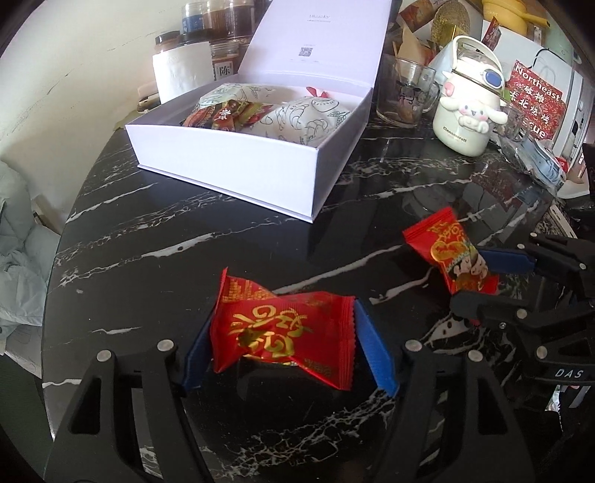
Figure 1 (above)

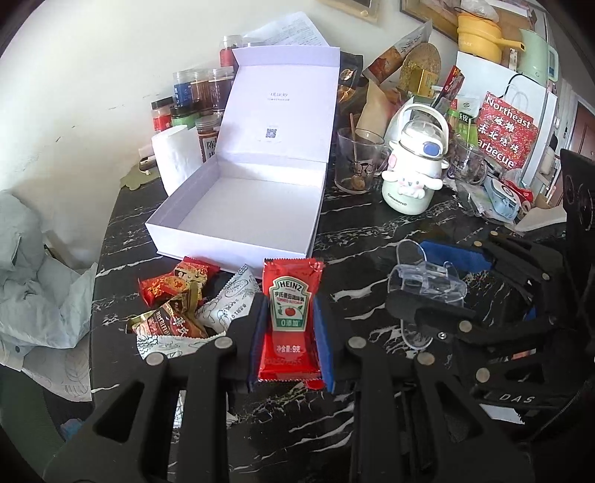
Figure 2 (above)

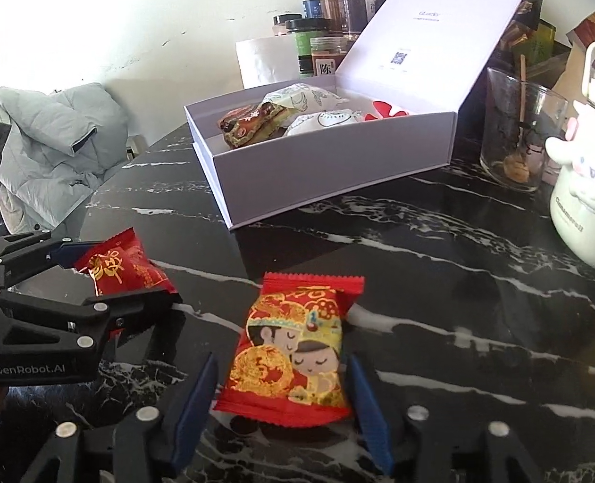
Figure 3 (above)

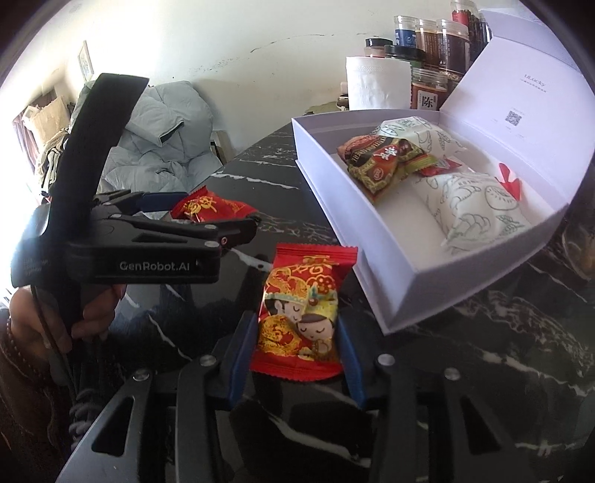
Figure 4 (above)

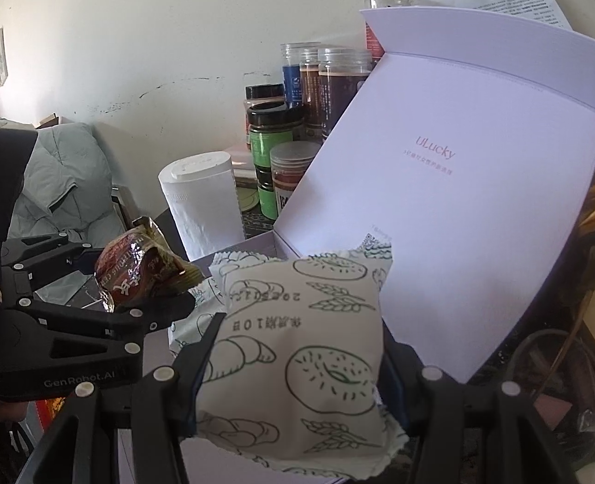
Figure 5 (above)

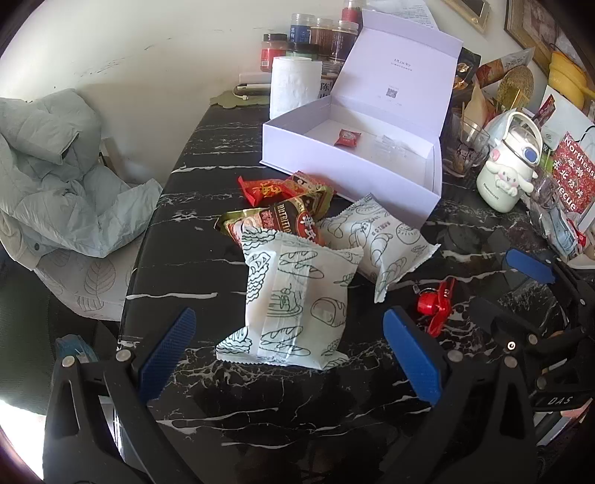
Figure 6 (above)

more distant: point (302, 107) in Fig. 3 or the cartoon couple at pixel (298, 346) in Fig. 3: point (302, 107) in Fig. 3
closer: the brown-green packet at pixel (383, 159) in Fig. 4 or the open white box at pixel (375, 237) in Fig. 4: the open white box
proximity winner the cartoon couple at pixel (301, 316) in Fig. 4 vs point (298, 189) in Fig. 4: the cartoon couple at pixel (301, 316) in Fig. 4
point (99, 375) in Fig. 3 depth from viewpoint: 125 millimetres
